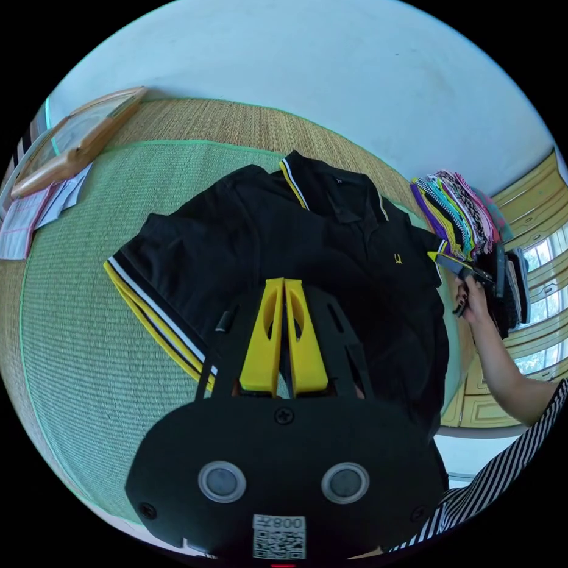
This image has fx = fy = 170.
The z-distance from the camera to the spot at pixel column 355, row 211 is 0.306 metres.
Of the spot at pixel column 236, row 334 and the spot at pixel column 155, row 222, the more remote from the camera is the spot at pixel column 155, row 222.
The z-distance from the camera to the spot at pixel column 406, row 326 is 0.290 metres.
